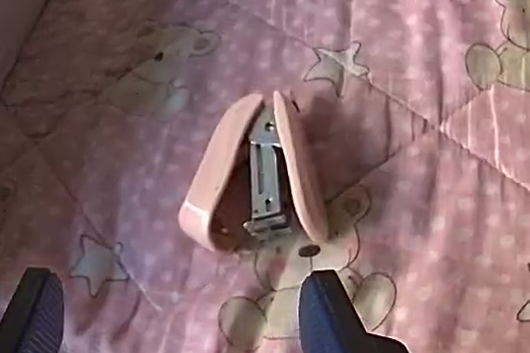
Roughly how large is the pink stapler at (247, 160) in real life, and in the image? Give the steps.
True span ~ 5.5 cm
Edge pixels: (242, 98), (254, 242)
Span in pixels = sqrt((254 - 242)**2 + (242 - 98)**2) = 144 px
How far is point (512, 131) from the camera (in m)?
0.190
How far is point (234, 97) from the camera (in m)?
0.260
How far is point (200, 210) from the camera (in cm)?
20.9
